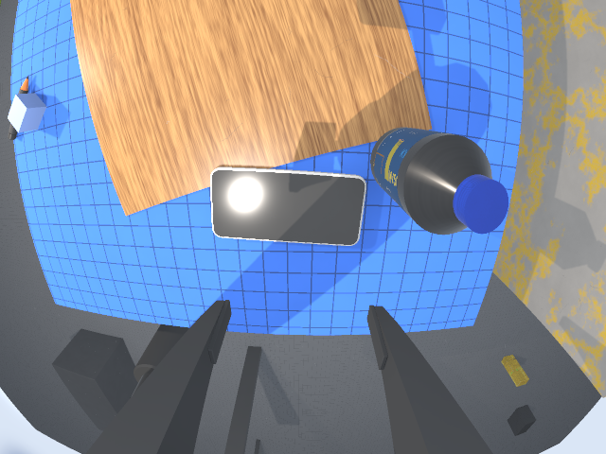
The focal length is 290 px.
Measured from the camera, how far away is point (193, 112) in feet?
0.828

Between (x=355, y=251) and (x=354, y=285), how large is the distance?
4.3 centimetres

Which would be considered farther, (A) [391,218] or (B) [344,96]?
(A) [391,218]

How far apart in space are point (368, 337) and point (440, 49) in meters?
1.373

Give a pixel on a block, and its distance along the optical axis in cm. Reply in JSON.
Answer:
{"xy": [26, 112], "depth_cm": 21.3}

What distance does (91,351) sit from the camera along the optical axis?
4.202 ft

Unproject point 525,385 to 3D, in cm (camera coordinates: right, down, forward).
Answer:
(182.9, 130.1, 164.2)

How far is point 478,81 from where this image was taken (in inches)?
9.27

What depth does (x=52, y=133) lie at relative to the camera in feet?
0.837

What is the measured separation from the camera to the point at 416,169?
16.5 cm

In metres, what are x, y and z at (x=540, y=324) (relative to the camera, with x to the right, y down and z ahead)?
(1.555, 0.643, 1.389)

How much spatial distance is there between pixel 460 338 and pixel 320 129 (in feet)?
5.244

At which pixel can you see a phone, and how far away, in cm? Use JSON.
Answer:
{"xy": [287, 205], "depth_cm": 27.8}

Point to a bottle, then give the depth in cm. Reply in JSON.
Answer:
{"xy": [439, 181], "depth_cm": 15.3}

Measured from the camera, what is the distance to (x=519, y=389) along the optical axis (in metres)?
1.652

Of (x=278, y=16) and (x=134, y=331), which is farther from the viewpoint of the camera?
(x=134, y=331)

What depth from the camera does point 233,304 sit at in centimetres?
33.3

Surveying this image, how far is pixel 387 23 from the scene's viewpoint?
0.219m

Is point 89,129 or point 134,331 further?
point 134,331

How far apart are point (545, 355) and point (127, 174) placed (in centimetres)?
259.6
